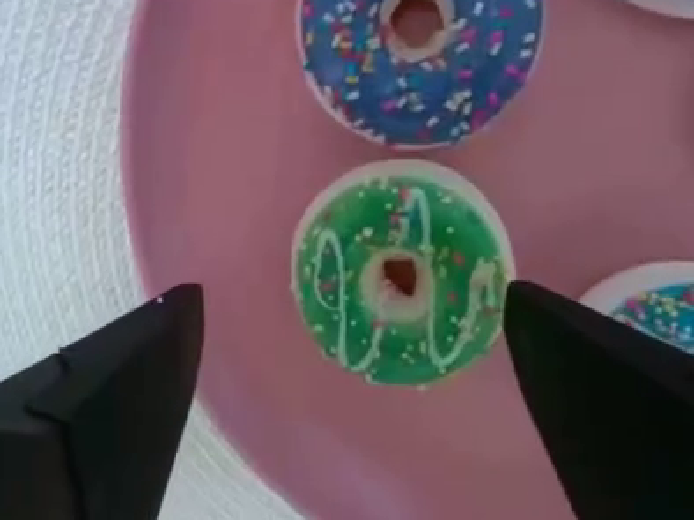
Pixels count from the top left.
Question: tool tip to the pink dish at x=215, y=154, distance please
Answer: 4.7 centimeters.

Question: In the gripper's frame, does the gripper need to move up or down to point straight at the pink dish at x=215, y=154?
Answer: Up.

